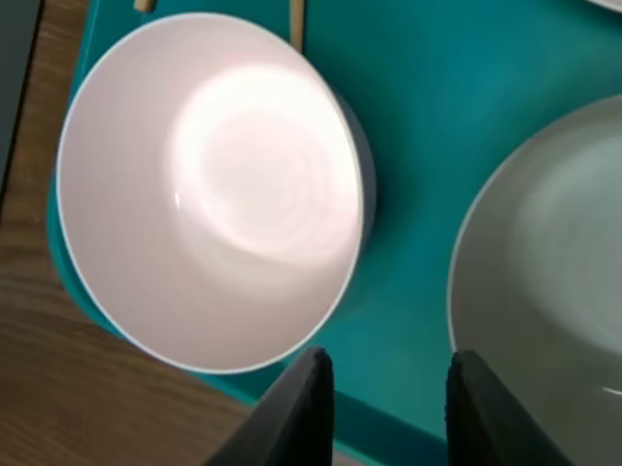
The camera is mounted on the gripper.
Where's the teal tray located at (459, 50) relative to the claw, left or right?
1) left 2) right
2
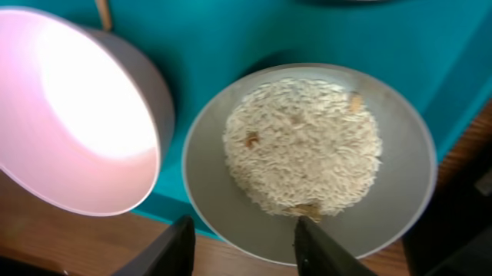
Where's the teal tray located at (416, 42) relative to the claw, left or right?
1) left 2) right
2
